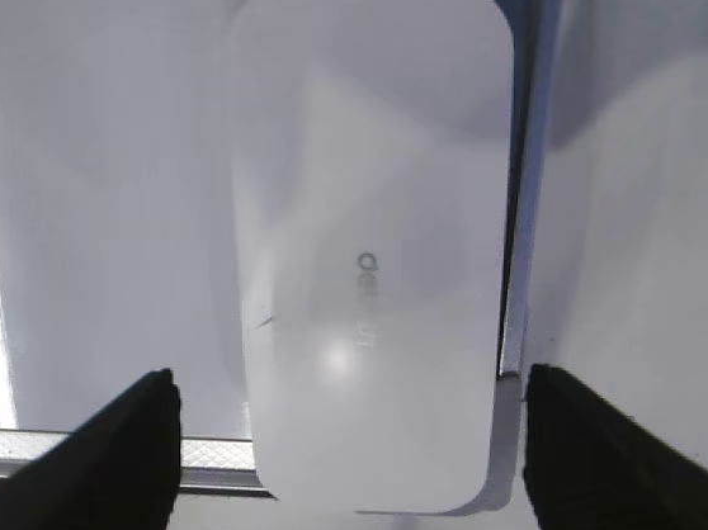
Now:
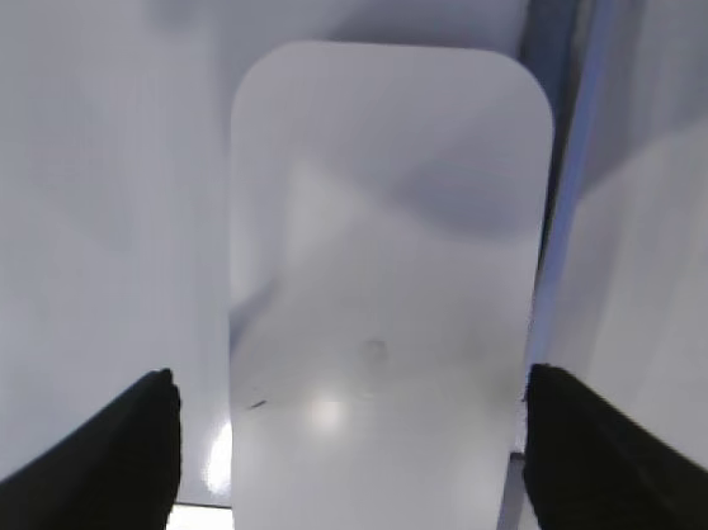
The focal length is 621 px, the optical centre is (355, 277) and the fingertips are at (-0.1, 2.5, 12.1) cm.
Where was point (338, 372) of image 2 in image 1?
[336, 290]
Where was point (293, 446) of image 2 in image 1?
[301, 364]
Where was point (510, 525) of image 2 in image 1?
[506, 446]
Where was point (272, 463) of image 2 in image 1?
[283, 380]
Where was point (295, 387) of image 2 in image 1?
[298, 306]
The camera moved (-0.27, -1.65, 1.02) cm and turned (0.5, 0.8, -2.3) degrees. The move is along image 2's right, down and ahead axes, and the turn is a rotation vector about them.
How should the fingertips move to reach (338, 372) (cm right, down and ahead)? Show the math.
Same point in image 1: (336, 290)
Lens distortion: small
With the camera's turn undone = (336, 290) rotated by (-0.5, -0.8, 2.3) degrees = (327, 294)
Disparity in y = 294 - 372 = -78 px
Pixels from centre = 294 - 277 = 17 px
Depth = (focal length * move down - pixels from centre * move ahead) / disparity = (621 * (-1.65) - 17 * 1.02) / (-78) = (-1024.65 - 17.34) / (-78) = -1041.99 / (-78) = 13.4 cm
Right of the camera = (x - centre x) * depth / focal length = (338 - 355) * 13.4 / 621 = -0.4 cm
Down from the camera = (y - centre y) * depth / focal length = (372 - 277) * 13.4 / 621 = 2.0 cm
Offset = (right, down, depth) - fingertips = (-0.4, 2.0, 13.4) - (-0.1, 2.5, 12.1) = (-0.3, -0.5, 1.3) cm
Between the fingers? maybe
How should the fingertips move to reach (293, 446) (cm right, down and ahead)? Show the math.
Same point in image 1: (301, 364)
Lens distortion: small
With the camera's turn undone = (301, 364) rotated by (-0.5, -0.8, 2.3) degrees = (289, 367)
Disparity in y = 367 - 446 = -79 px
Pixels from centre = 367 - 277 = 90 px
Depth = (focal length * move down - pixels from centre * move ahead) / disparity = (621 * (-1.65) - 90 * 1.02) / (-79) = (-1024.65 - 91.8) / (-79) = -1116.45 / (-79) = 14.1 cm
Right of the camera = (x - centre x) * depth / focal length = (293 - 355) * 14.1 / 621 = -1.4 cm
Down from the camera = (y - centre y) * depth / focal length = (446 - 277) * 14.1 / 621 = 3.8 cm
Offset = (right, down, depth) - fingertips = (-1.4, 3.8, 14.1) - (-0.1, 2.5, 12.1) = (-1.3, 1.3, 2.0) cm
Between the fingers? no
